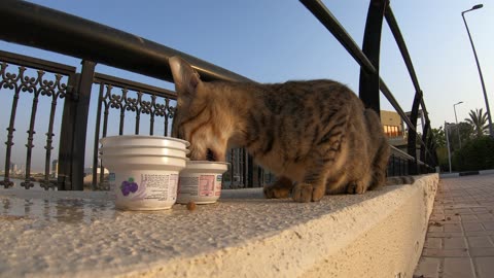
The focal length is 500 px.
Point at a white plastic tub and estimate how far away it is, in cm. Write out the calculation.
Position in the image: (144, 150)
Endpoints: (100, 149), (188, 151)
Apparent size = sqrt((188 - 100)^2 + (151 - 149)^2) = 88 px
Real size ≈ 9.0 cm
Depth = focal length * real size / apparent size = 500 * 9.0 / 88 = 51.1 cm
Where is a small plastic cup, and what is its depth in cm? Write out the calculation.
Position in the image: (201, 181)
Endpoints: (177, 201), (226, 163)
Apparent size = sqrt((226 - 177)^2 + (201 - 163)^2) = 62 px
Real size ≈ 7.4 cm
Depth = focal length * real size / apparent size = 500 * 7.4 / 62 = 59.7 cm
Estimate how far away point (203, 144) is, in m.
0.71
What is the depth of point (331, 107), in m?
0.74
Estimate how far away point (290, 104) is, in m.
0.73
